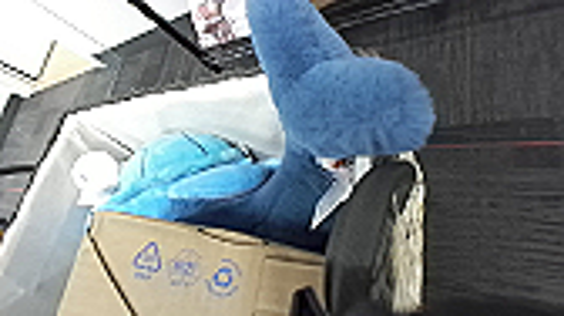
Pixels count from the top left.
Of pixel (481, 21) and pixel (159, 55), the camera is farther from pixel (159, 55).
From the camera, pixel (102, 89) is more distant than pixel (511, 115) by 112.0 centimeters.
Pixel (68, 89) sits 199.7 centimeters from the camera.
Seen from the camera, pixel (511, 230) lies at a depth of 52.3 centimeters.
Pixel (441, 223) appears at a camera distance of 58.6 centimeters.
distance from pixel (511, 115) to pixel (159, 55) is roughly 143.4 centimeters
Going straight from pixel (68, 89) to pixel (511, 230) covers 243.2 centimeters.
